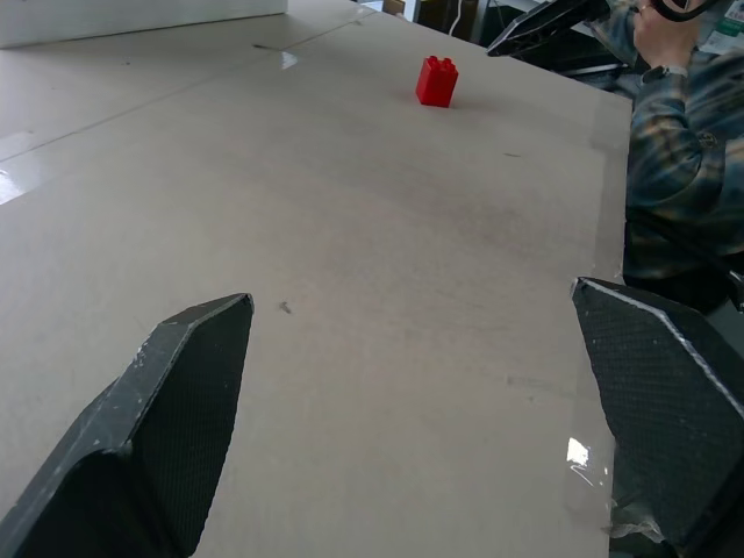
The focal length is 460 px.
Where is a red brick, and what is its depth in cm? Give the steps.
Location: (438, 80)
Edges: (430, 104), (443, 59)
Apparent size = √((443 − 430)² + (104 − 59)²) = 47 px
Physical size ≈ 4.5 cm
Depth = focal length × physical size ÷ apparent size = 460 × 4.5 ÷ 47 = 44.0 cm
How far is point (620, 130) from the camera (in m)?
0.550
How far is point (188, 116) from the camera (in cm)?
35.3
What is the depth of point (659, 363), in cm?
7.1
